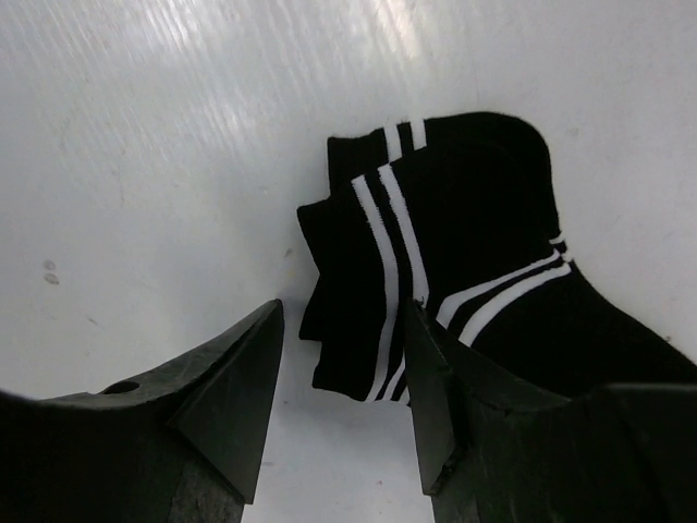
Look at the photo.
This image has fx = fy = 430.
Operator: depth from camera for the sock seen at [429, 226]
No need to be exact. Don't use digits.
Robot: Fourteen centimetres.
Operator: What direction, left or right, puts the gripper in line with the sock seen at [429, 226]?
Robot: Right.
